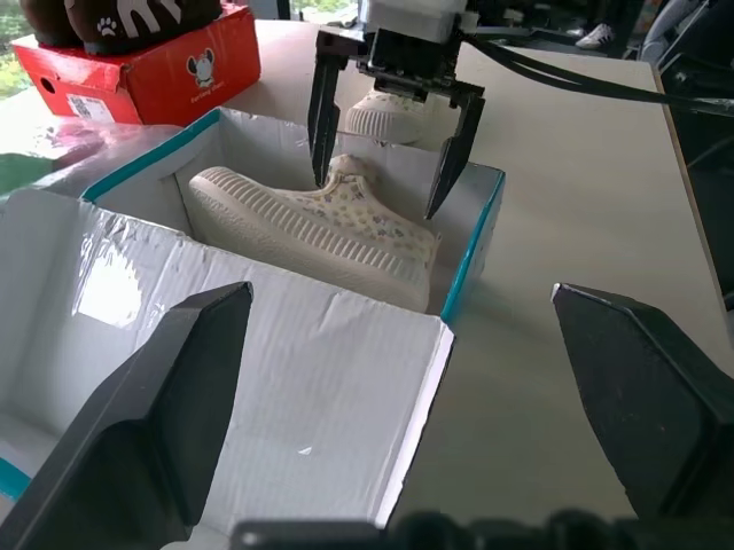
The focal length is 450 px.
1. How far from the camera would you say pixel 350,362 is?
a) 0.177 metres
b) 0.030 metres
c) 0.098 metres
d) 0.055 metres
a
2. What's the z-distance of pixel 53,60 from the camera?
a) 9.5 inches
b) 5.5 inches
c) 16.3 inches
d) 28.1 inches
c
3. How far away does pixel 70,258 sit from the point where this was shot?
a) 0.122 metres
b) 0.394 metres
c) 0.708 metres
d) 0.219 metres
d
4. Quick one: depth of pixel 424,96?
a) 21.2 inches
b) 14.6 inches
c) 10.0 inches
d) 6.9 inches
c
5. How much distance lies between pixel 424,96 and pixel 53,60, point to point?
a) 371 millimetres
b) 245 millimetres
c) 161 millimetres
a
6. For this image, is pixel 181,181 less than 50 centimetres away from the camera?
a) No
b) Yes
b
